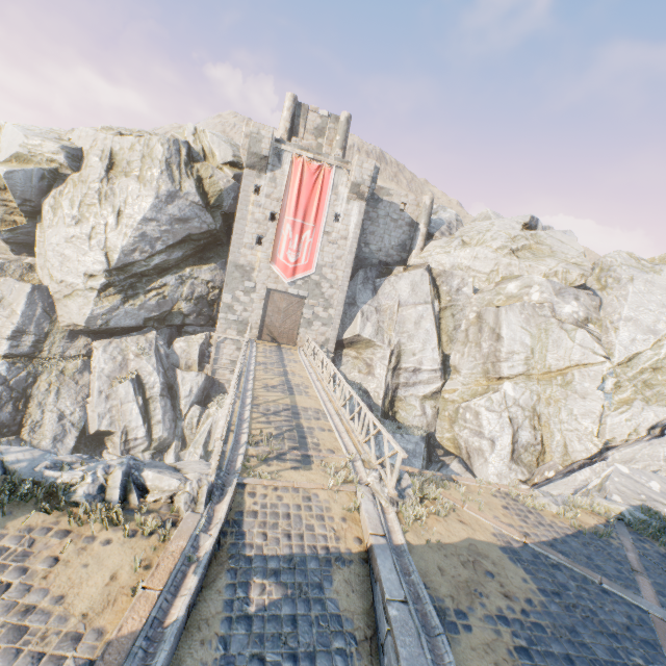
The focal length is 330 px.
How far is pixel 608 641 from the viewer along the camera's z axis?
5621 millimetres

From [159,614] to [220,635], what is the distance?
1.03 m

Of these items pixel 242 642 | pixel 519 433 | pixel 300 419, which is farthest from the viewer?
pixel 519 433

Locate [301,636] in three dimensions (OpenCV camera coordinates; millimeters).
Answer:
(-487, 4658, 5113)

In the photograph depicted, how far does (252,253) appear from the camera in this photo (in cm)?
2412

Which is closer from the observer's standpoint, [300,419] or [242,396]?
[300,419]

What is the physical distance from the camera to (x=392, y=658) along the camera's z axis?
461cm

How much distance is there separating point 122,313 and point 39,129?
16.8m

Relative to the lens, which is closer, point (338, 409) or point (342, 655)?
point (342, 655)

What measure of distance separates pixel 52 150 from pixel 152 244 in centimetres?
1006

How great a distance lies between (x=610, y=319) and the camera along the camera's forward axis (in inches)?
794

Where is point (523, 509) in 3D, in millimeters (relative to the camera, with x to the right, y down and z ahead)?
(5327, 4920, 9289)

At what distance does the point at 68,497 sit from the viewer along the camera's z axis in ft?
20.0

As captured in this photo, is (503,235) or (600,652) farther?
(503,235)

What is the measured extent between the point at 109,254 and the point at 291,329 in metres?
13.0

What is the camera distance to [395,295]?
2756 cm

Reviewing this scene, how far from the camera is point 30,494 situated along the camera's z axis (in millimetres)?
5863

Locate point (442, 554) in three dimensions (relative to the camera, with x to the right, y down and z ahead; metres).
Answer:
(2.26, 4.54, 6.84)

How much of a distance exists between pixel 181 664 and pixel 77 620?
1.47 metres

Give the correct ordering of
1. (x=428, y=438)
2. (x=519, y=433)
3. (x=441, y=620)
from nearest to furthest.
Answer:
(x=441, y=620) → (x=519, y=433) → (x=428, y=438)

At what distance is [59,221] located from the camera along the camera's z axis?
74.8ft

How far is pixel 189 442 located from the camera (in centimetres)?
2272

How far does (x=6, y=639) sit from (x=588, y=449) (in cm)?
2228
